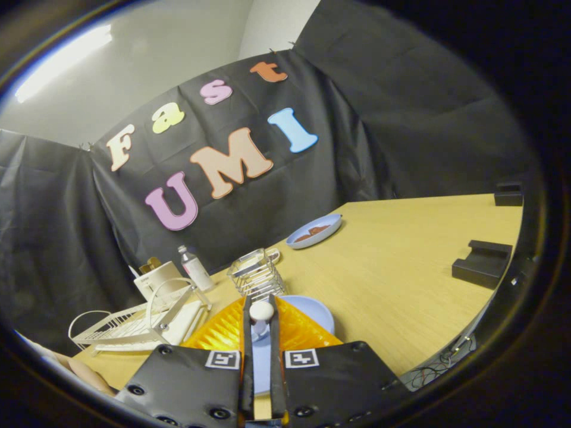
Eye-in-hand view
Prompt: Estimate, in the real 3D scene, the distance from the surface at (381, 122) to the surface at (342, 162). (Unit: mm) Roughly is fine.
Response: 342 mm.

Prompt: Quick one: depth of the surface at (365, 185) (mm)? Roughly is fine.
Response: 929 mm.

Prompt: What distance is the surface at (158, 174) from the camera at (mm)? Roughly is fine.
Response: 962 mm.

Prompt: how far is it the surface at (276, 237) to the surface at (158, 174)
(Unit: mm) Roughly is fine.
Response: 817 mm.

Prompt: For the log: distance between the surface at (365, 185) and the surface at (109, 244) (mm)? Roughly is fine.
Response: 1477 mm.

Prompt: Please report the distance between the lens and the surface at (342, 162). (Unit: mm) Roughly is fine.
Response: 941 mm.

